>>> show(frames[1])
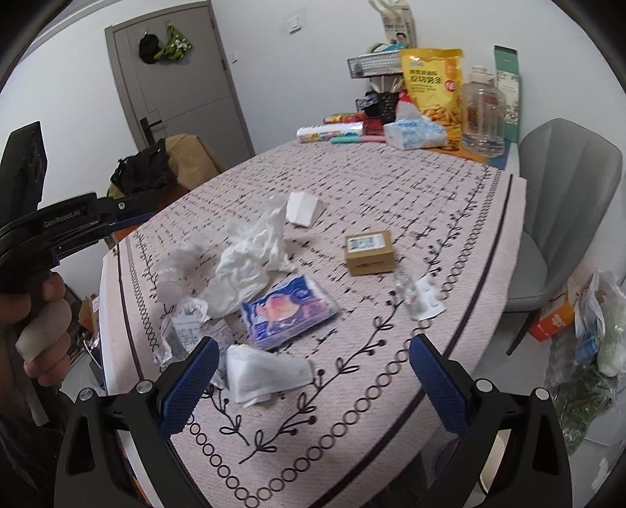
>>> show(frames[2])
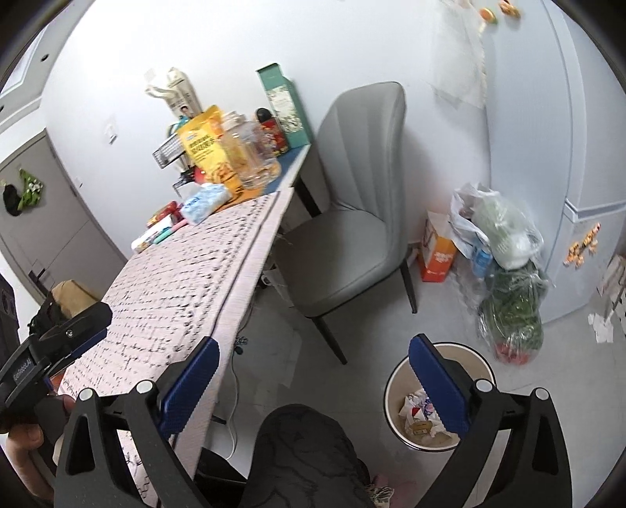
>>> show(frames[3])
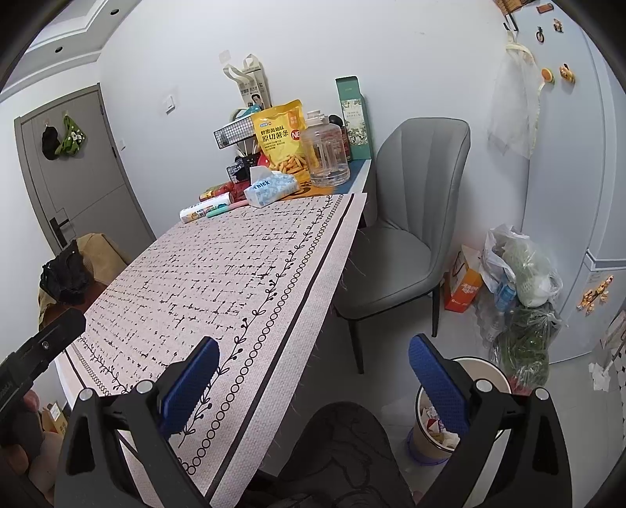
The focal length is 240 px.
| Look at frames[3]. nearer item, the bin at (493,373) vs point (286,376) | point (286,376) |
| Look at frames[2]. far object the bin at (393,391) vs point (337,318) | point (337,318) |
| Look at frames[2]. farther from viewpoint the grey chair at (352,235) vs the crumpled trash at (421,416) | the grey chair |
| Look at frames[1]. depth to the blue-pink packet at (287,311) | 0.19 m |
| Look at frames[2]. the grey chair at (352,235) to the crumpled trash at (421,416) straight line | 0.62 m |
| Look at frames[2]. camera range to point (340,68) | 0.65 m |
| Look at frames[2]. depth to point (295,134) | 0.80 m |
